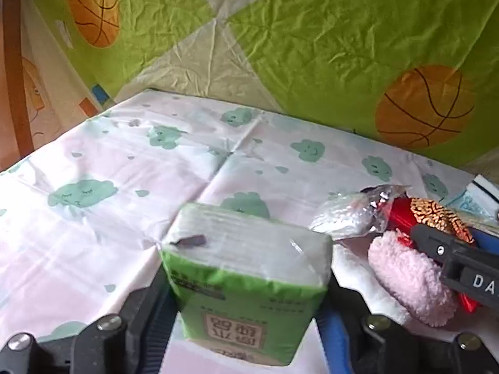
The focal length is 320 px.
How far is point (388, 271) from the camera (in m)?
0.20
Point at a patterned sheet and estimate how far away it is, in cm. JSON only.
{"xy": [47, 250], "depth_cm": 20.5}
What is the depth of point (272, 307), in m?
0.09
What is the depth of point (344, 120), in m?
0.45
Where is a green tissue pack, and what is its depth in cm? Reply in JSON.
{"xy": [248, 280], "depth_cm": 8.3}
